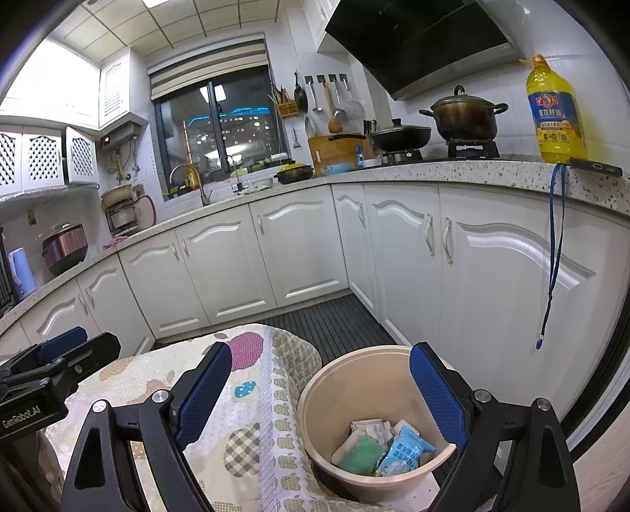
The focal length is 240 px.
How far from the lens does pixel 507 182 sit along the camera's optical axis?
0.264 m

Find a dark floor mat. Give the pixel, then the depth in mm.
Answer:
(315, 323), 1368 mm

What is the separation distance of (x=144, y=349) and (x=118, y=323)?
11.10 inches

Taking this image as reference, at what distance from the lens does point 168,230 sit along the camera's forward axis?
119.4 cm

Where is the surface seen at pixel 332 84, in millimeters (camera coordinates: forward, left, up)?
(1308, -114, 1384)

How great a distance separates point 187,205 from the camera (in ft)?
5.364

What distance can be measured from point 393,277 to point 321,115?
1.255m

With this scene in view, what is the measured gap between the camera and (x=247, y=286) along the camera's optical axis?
1.424m

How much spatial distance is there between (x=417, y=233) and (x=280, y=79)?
66.87 inches

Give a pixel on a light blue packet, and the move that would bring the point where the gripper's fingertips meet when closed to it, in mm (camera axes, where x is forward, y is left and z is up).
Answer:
(406,453), offset (218, -166, -287)

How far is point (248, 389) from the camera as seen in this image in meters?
0.316

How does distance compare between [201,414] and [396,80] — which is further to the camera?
[396,80]

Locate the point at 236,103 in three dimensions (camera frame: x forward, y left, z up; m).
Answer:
(1.567, 0.679, 1.484)

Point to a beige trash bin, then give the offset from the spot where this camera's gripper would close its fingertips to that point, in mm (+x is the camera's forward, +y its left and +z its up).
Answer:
[354,378], offset (316, -73, -156)

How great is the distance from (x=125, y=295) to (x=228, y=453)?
56.65 inches

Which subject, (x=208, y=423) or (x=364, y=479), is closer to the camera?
(x=364, y=479)

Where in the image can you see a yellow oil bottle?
[557, 114]

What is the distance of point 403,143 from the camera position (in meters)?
0.922

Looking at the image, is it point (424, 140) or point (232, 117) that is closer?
point (424, 140)

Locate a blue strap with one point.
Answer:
(555, 252)

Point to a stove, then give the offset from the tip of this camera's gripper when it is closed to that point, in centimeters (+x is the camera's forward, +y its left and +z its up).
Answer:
(471, 150), offset (46.3, -50.4, 45.9)

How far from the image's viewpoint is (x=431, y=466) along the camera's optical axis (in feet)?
0.668

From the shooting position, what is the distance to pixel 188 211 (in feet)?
5.410
